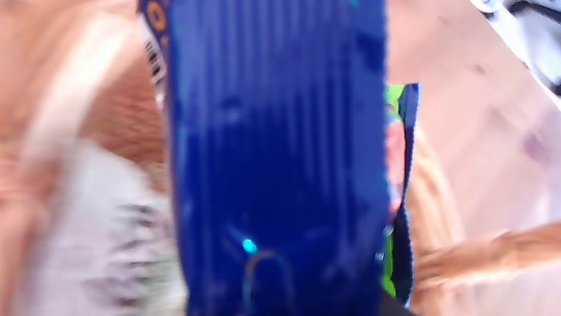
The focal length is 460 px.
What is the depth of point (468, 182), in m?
0.393
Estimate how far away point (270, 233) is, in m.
0.066
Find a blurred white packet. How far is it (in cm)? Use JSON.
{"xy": [97, 265], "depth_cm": 16.7}
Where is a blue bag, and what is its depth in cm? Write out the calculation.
Location: (278, 152)
Edge pixels: (172, 164), (386, 160)
Span in pixels = √((386 - 172)² + (164 - 160)²) = 214 px
Real span ≈ 3.0 cm
Distance from the camera = focal length × real span / span in pixels = 460 × 3.0 / 214 = 6.4 cm
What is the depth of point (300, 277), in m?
0.067
